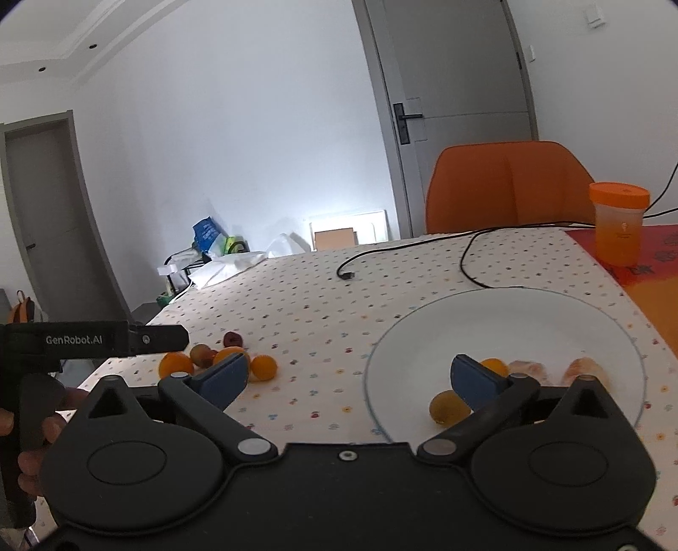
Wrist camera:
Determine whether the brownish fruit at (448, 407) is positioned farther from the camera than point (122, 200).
No
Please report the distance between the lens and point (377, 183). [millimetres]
1724 mm from the camera.
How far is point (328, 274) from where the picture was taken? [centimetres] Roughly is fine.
It's 51 cm away.
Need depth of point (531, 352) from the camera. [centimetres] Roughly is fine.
The camera is 23 cm from point (531, 352).
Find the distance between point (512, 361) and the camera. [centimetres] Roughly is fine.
The depth is 23 cm.
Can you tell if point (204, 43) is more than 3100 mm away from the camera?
No
